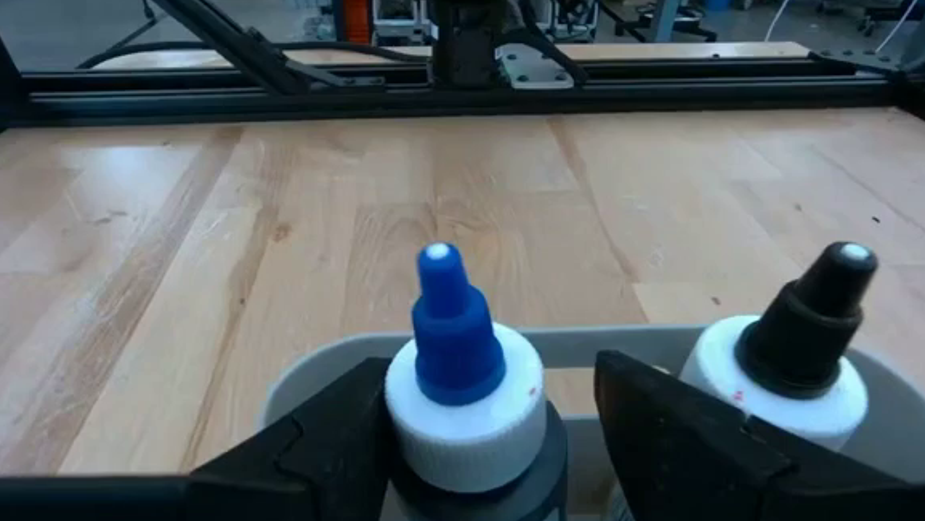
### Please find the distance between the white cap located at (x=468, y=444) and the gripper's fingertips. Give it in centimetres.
3.2cm

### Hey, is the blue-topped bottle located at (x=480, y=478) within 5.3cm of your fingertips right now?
yes

